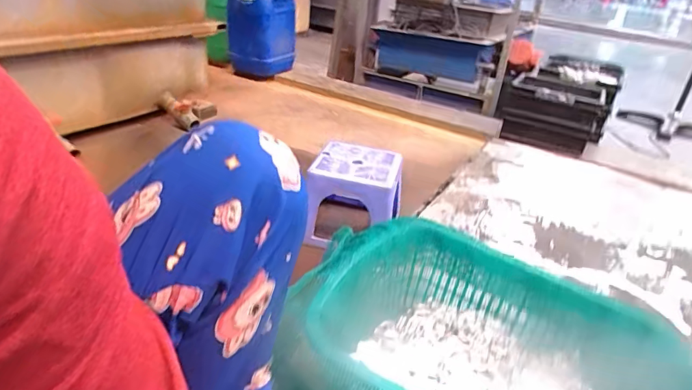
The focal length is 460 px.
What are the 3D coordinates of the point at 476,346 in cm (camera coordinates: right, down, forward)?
(19.8, 22.9, 69.1)

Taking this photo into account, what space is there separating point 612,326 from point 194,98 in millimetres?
1521

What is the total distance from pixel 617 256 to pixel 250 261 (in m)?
1.09

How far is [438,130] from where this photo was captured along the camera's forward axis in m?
2.01

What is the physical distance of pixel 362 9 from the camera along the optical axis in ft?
7.96

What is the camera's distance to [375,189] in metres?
1.07

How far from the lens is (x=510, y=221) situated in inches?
46.49

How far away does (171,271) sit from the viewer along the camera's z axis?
296 mm

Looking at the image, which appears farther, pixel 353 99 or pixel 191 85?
pixel 353 99

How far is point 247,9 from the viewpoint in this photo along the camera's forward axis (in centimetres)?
223.1

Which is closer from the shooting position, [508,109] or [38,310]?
[38,310]

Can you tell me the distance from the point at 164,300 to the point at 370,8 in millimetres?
2381

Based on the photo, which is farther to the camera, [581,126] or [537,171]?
[581,126]

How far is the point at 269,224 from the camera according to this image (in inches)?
12.26

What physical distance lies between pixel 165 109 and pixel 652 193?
5.708 ft

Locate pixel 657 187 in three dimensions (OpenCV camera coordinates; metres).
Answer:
(1.019, -0.026, 1.494)

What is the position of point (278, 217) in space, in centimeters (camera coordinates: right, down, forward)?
(-4.7, 1.6, 31.6)

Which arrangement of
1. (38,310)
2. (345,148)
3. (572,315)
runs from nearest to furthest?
(38,310) → (572,315) → (345,148)

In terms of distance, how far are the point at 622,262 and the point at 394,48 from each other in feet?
5.46

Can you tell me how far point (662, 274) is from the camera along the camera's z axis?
1.08 metres

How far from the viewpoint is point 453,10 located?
2.28m

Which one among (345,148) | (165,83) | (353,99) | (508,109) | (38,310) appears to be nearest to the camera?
(38,310)

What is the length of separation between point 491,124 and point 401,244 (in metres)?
1.47
